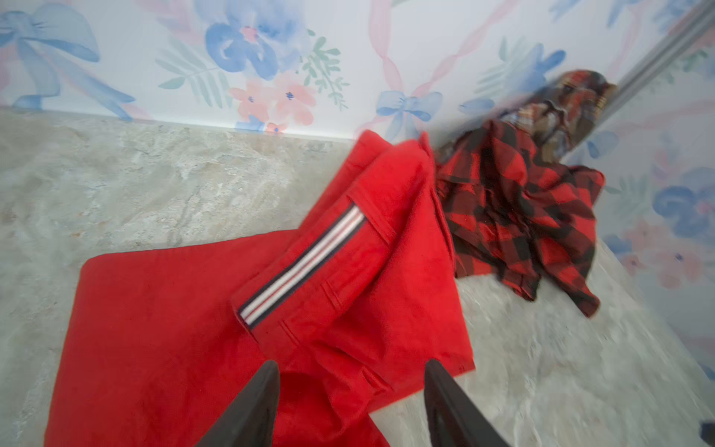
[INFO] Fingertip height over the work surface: 9 inches
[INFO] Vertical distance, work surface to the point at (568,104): 6 inches
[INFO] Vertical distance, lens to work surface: 13 inches
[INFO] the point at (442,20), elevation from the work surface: 8 inches
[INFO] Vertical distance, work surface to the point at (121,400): 2 inches
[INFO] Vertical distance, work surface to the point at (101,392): 2 inches
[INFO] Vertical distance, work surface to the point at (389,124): 1 inch
